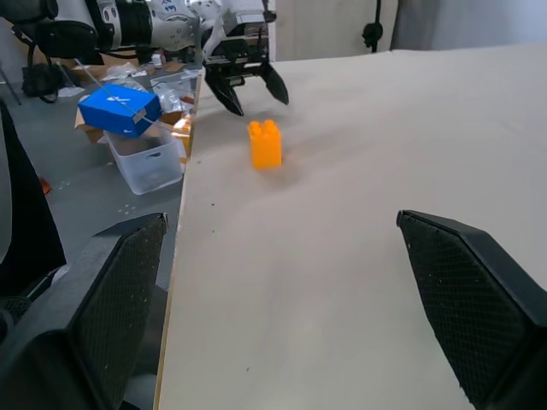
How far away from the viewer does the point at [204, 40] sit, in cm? 40.2
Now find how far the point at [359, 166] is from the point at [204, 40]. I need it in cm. 23.8
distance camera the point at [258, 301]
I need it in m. 0.223
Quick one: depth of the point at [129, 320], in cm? 7.2
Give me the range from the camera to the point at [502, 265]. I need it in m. 0.066
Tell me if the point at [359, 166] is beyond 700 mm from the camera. No
